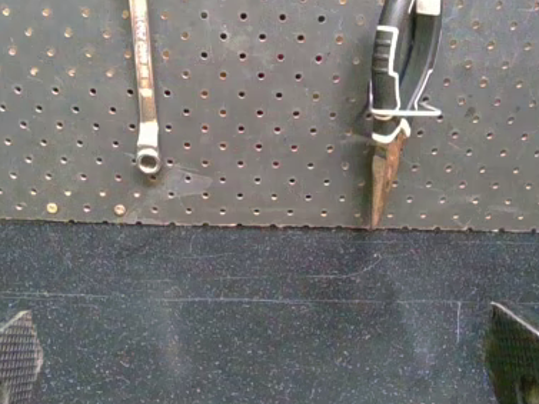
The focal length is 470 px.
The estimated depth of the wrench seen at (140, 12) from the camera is 0.290 m.
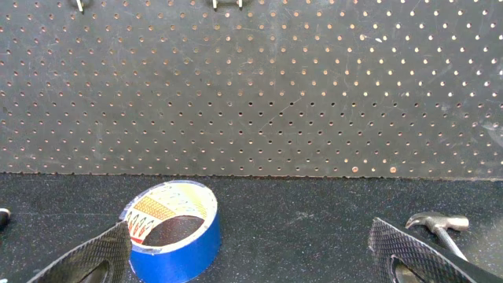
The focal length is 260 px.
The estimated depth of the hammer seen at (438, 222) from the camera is 0.271 m.
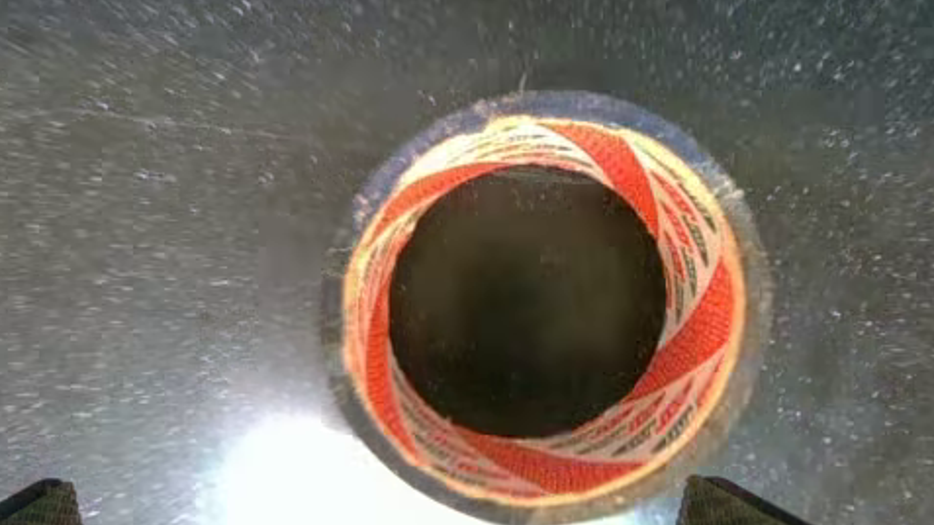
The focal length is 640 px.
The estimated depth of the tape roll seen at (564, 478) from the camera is 0.141 m.
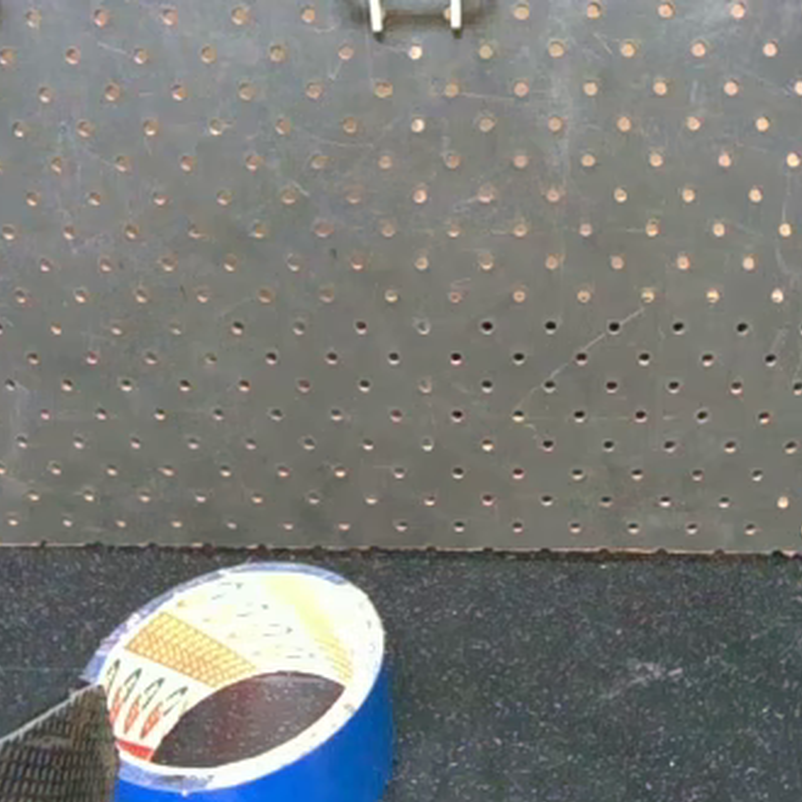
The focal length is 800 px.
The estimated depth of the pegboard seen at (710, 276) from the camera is 0.312 m.
